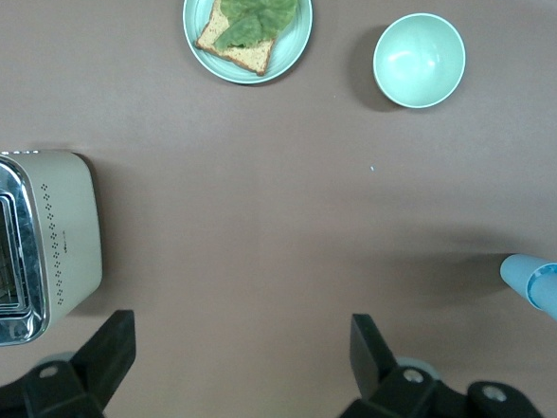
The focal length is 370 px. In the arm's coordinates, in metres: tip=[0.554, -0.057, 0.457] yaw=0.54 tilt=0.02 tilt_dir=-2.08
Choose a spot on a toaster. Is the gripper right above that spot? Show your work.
Toaster: pixel (30, 243)
Where the gripper would land: (265, 204)
Offset right in the image ≈ -0.295 m
Offset up in the image ≈ -0.023 m
Image right, in the arm's axes = (cos(yaw), sin(yaw)) = (cos(0.54), sin(0.54)) = (0.858, 0.514)
Image up, in the arm's axes = (-sin(yaw), cos(yaw)) = (-0.514, 0.858)
Move = offset right × image right + offset up × image up = -0.295 × (0.858, 0.514) + (-0.023) × (-0.514, 0.858) = (-0.241, -0.171) m
Goal = tip + move = (0.554, -0.057) + (-0.241, -0.171) = (0.313, -0.228) m
Distance to move = √((-0.241)² + (-0.171)²) = 0.296 m
Lined up (within 0.02 m)? 0.296 ≥ 0.02, so no
